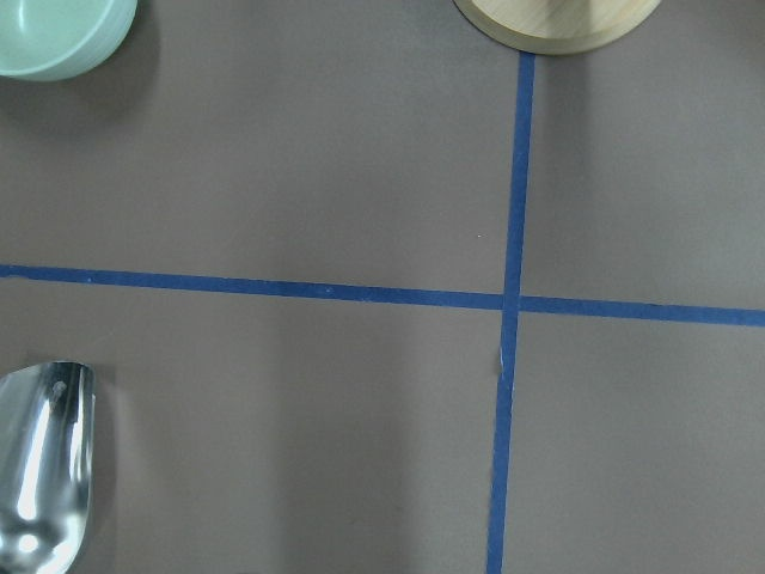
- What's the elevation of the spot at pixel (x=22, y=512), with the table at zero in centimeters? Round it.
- 3 centimetres
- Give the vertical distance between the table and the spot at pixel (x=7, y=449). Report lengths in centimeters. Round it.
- 2 centimetres
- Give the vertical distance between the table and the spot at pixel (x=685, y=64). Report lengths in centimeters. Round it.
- 0 centimetres
